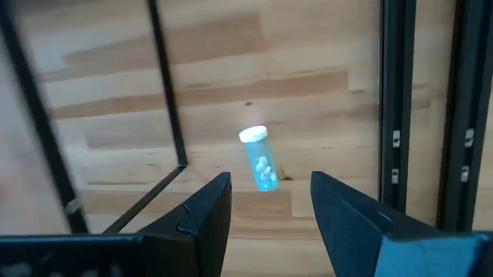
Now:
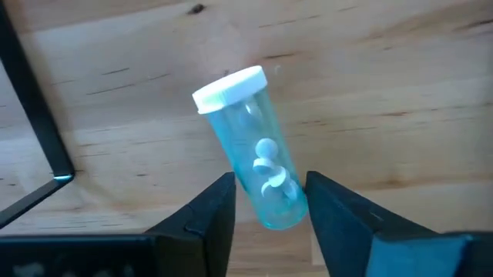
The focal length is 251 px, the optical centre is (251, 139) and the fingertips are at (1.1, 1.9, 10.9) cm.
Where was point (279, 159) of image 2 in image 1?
[268, 164]
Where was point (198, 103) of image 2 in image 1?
[241, 138]
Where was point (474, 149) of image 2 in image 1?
[358, 165]
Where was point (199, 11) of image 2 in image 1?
[248, 104]
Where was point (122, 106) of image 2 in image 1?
[213, 137]
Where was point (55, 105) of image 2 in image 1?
[185, 135]
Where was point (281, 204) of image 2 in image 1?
[268, 182]
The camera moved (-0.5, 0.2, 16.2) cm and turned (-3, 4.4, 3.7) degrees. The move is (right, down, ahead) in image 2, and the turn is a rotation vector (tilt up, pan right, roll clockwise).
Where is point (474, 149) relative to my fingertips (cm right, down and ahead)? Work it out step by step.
Same point in image 1: (358, 165)
Lens distortion: small
Corrected for the turn = (358, 165) rotated by (3, -4.4, -3.7) degrees = (337, 145)
Disparity in x = 337 − 474 = -137 px
Pixels from centre = 337 − 251 = 86 px
Depth = (focal length × move right − pixels from centre × move ahead) ÷ disparity = (251 × (-0.5) − 86 × 16.2) ÷ (-137) = (-125.5 − 1393.2) ÷ (-137) = -1518.7 ÷ (-137) = 11.1 cm
Right of the camera = (x − centre x) × depth ÷ focal length = (474 − 251) × 11.1 ÷ 251 = 9.9 cm
Down from the camera = (y − centre y) × depth ÷ focal length = (149 − 139) × 11.1 ÷ 251 = 0.4 cm
From the fingertips = (right, down, depth) − fingertips = (9.9, 0.4, 11.1) − (1.1, 1.9, 10.9) = (8.8, -1.5, 0.2) cm
Would closing now pinch that exact spot? no
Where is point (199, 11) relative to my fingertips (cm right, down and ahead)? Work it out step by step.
Same point in image 1: (248, 104)
Lens distortion: small
Corrected for the turn = (248, 104) rotated by (3, -4.4, -3.7) degrees = (226, 91)
Disparity in y = 91 − 11 = 80 px
Pixels from centre = 91 − 139 = -48 px
Depth = (focal length × move down − pixels from centre × move ahead) ÷ disparity = (251 × 0.2 − (-48) × 16.2) ÷ 80 = (50.2 − (-777.6)) ÷ 80 = 827.8 ÷ 80 = 10.3 cm
Right of the camera = (x − centre x) × depth ÷ focal length = (199 − 251) × 10.3 ÷ 251 = -2.1 cm
Down from the camera = (y − centre y) × depth ÷ focal length = (11 − 139) × 10.3 ÷ 251 = -5.3 cm
From the fingertips = (right, down, depth) − fingertips = (-2.1, -5.3, 10.3) − (1.1, 1.9, 10.9) = (-3.2, -7.2, -0.6) cm
Would closing now pinch that exact spot? no
